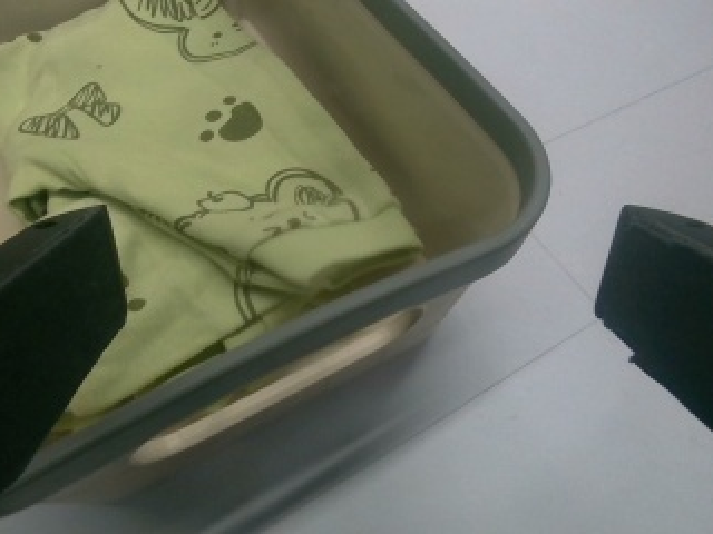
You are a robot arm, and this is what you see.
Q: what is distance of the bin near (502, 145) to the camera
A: Approx. 15.6 cm.
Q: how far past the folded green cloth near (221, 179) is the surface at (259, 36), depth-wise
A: Approx. 9.1 cm.
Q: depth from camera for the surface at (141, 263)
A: Approx. 16.7 cm.
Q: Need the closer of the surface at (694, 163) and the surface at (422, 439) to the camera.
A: The surface at (422, 439).
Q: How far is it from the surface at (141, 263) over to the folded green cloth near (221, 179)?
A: Approx. 5.3 cm.
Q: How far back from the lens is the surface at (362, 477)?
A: Approx. 17.7 cm.
